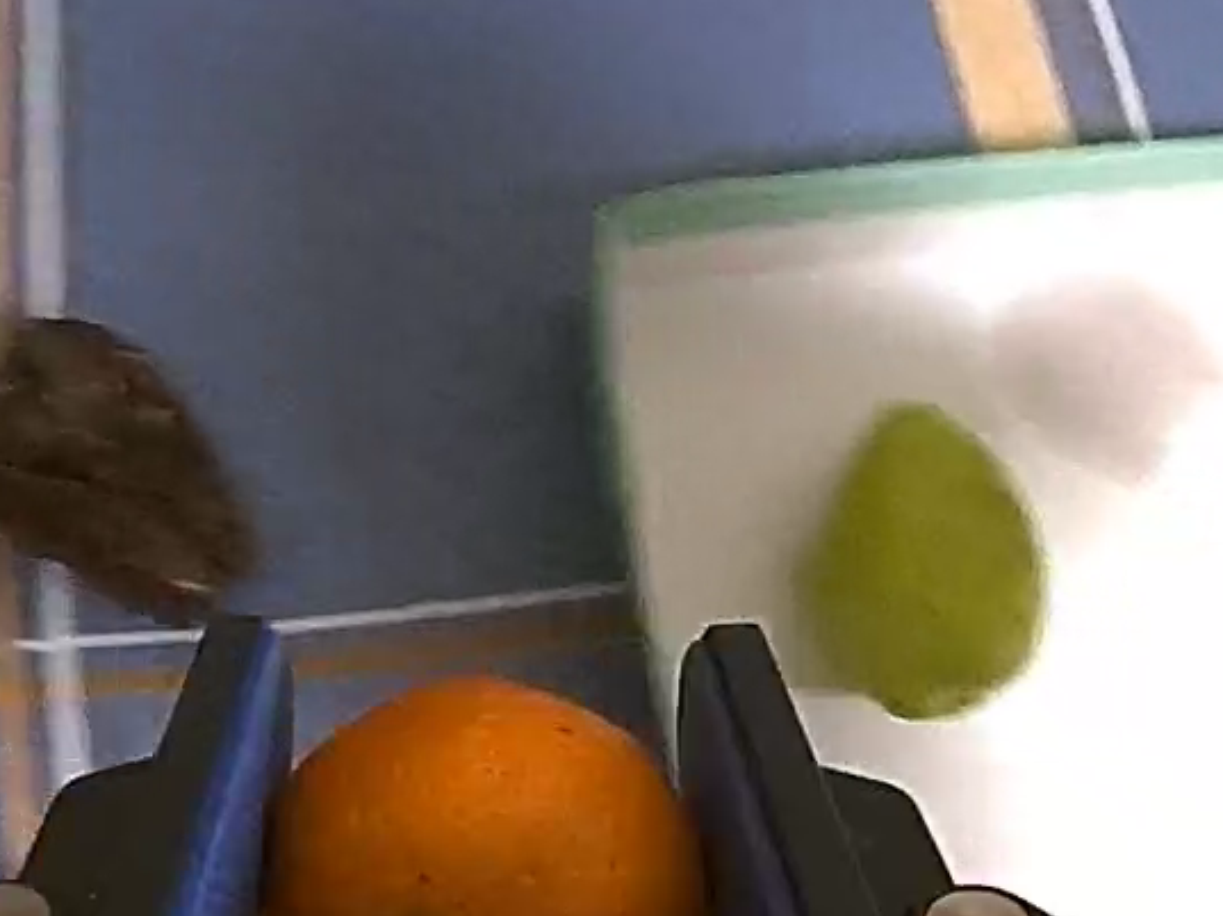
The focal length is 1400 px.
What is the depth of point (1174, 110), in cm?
29.9
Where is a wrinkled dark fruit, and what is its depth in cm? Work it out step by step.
Position in the image: (83, 456)
Endpoints: (27, 553), (178, 401)
Size in the image = √((178 - 27)² + (553 - 401)²) = 214 px
Physical size ≈ 3.5 cm
Depth = focal length × physical size / size in the image = 1400 × 3.5 / 214 = 22.9 cm
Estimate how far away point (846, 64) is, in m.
0.292
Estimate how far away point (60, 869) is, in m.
0.081
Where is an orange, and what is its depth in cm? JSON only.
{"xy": [488, 898], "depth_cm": 9.1}
